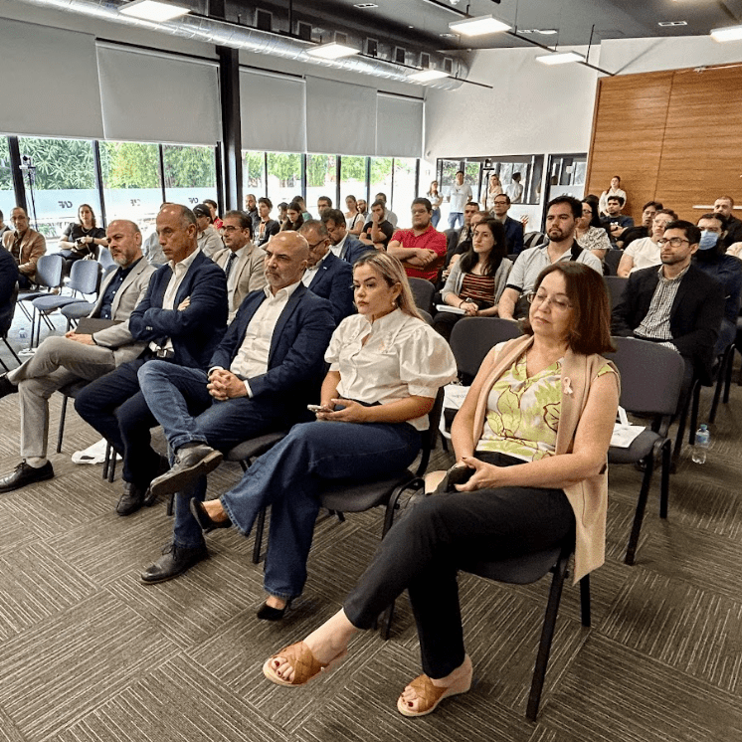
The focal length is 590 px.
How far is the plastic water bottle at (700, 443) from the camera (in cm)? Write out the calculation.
Endpoints: (706, 424), (697, 463)
Physical size ≈ 23.8 cm
Size in pixels = √((706 − 697)² + (463 − 424)²) = 40 px
Depth = focal length × physical size / size in pixels = 590 × 23.8 / 40 = 351.1 cm
